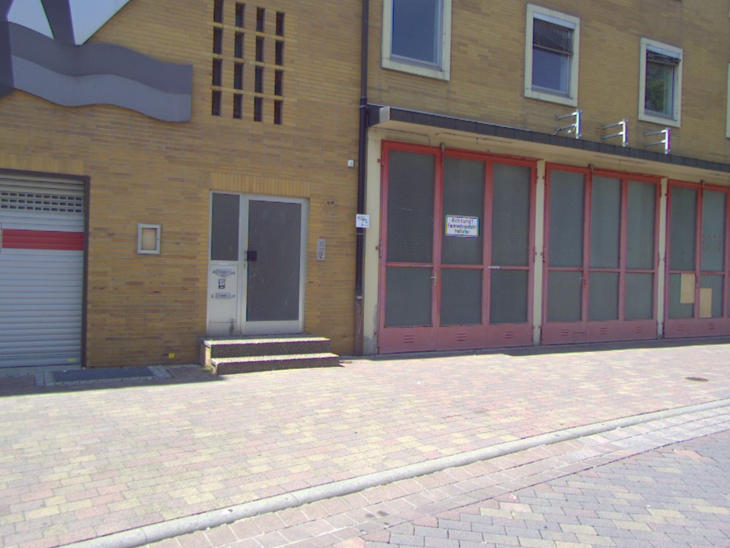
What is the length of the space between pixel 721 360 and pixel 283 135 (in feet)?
26.7

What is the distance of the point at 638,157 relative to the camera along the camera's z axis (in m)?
12.5

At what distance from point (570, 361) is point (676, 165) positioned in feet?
21.6

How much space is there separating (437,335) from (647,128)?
6882 millimetres

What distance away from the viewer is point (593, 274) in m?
12.4

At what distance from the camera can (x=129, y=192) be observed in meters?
7.31

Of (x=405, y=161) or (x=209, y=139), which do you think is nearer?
(x=209, y=139)

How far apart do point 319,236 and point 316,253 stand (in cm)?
29

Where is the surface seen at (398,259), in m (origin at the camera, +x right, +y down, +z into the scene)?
(0.53, -0.23, 9.73)

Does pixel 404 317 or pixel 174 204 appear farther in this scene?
pixel 404 317

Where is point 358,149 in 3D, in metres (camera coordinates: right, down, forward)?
(-0.13, -1.94, 9.16)

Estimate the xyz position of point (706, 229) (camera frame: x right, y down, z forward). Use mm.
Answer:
(8016, -1031, 14554)

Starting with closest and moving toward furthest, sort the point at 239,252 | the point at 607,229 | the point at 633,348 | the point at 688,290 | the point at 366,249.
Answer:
the point at 239,252 < the point at 366,249 < the point at 633,348 < the point at 607,229 < the point at 688,290

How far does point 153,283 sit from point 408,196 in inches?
176

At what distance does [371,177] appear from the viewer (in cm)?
938

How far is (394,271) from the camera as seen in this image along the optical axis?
9.77 m

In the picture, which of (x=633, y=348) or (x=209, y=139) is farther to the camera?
(x=633, y=348)

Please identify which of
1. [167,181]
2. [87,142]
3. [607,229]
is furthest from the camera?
[607,229]

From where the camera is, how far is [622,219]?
12914mm

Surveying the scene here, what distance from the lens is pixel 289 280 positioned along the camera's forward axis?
8.79 m

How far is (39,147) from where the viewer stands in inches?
264

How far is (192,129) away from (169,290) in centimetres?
222

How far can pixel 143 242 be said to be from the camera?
7.49 metres
